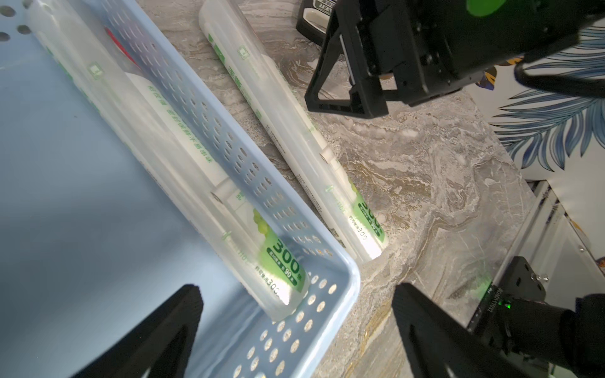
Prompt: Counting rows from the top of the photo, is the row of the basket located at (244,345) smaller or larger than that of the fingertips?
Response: larger

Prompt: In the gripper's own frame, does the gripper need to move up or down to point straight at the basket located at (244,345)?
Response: down

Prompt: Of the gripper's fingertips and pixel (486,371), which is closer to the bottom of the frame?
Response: pixel (486,371)

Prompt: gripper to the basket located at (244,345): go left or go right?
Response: left

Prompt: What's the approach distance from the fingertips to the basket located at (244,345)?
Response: roughly 43 millimetres

